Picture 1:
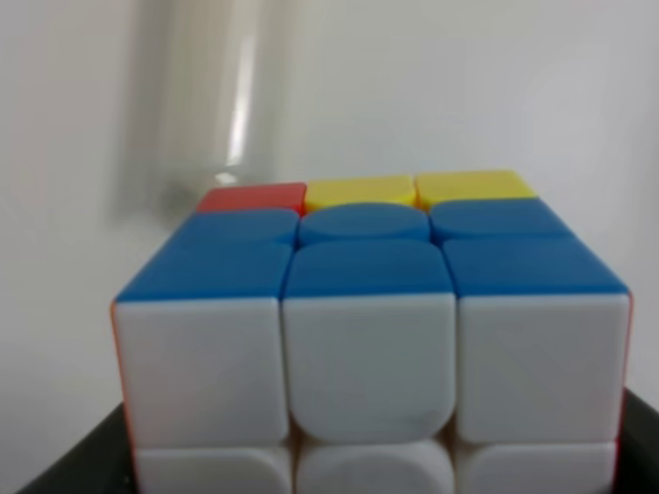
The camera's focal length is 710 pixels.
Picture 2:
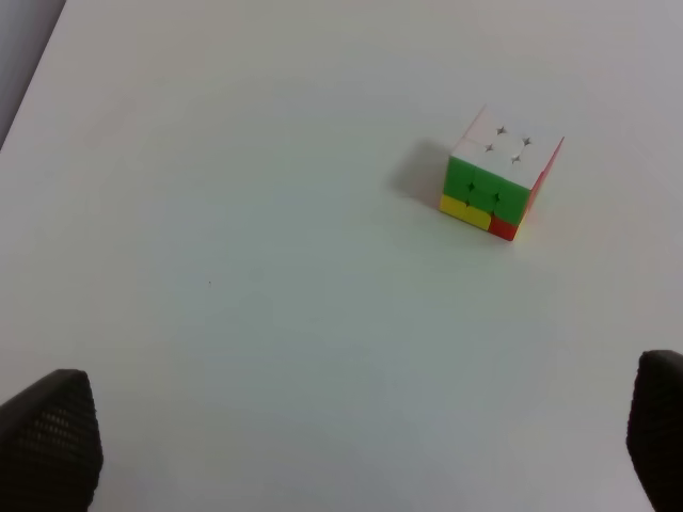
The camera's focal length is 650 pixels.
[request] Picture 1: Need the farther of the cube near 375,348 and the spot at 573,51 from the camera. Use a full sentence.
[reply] Of the cube near 375,348 and the spot at 573,51, the one with the larger depth is the spot at 573,51.
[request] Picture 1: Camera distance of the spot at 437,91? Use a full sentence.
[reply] Relative to the camera, the spot at 437,91 sits at a depth of 32.6 cm.
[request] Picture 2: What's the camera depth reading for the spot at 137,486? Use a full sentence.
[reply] The distance between the lens and the spot at 137,486 is 34.3 cm.
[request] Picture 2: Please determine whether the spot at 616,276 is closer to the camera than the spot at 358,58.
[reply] Yep.
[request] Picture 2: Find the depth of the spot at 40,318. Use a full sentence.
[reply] The z-distance from the camera to the spot at 40,318 is 39.6 cm.
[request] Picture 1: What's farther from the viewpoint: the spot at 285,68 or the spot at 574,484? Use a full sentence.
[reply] Comparing the spot at 285,68 with the spot at 574,484, the object at greater depth is the spot at 285,68.
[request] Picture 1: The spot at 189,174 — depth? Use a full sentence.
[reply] The spot at 189,174 appears at a camera distance of 30.1 cm.
